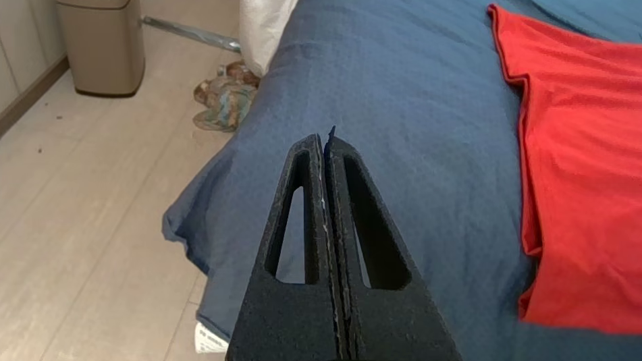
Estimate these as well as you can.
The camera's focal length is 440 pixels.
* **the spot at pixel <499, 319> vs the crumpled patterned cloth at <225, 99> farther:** the crumpled patterned cloth at <225, 99>
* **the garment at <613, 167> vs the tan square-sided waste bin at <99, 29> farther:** the tan square-sided waste bin
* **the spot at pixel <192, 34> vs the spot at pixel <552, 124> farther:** the spot at pixel <192, 34>
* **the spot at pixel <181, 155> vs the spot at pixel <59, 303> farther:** the spot at pixel <181, 155>
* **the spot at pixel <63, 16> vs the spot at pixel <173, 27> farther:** the spot at pixel <173, 27>
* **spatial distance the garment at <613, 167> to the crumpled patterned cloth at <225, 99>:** 0.880 meters
